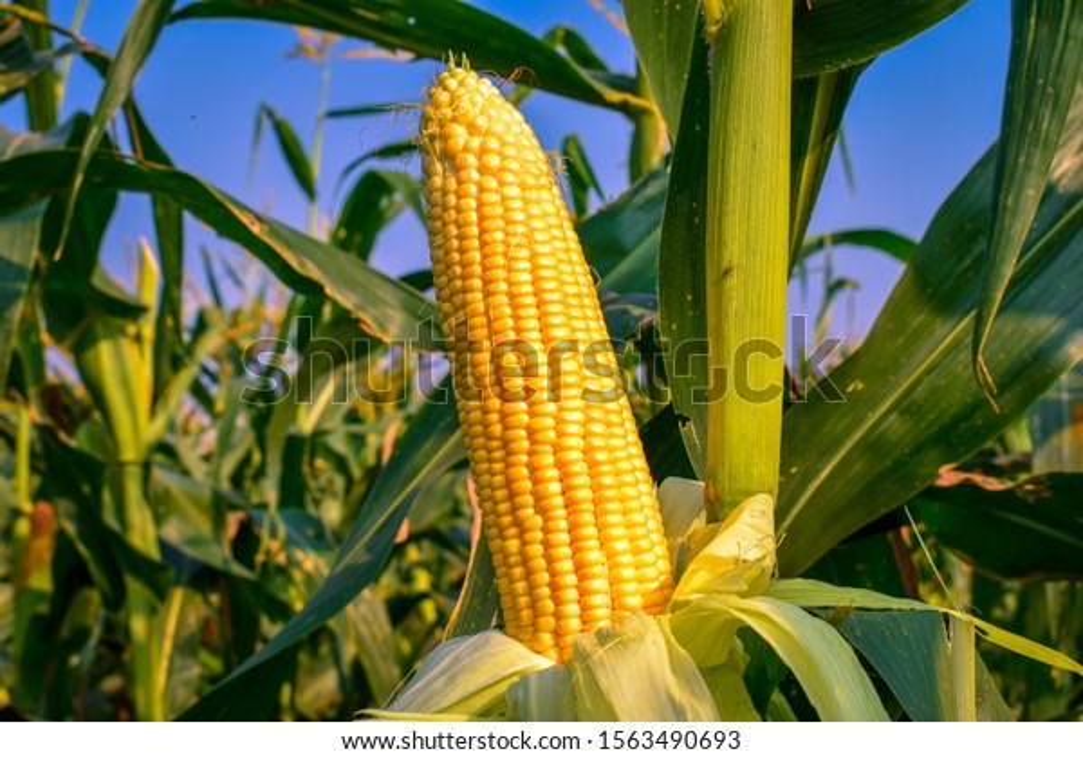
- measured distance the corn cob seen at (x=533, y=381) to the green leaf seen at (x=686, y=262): 77 mm
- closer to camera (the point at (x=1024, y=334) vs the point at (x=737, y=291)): the point at (x=737, y=291)
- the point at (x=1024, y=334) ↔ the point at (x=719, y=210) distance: 142 mm
